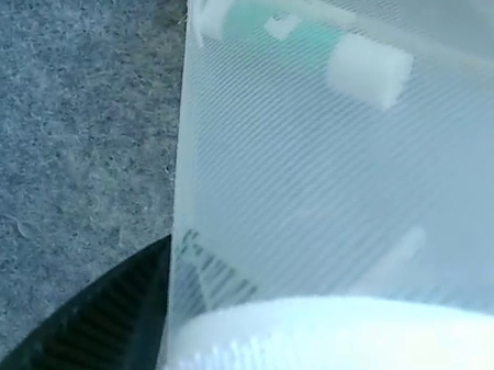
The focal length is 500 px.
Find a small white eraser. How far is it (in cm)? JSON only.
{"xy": [369, 70], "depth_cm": 25.3}
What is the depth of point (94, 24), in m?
0.238
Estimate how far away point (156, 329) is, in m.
0.108
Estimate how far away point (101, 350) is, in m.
0.093
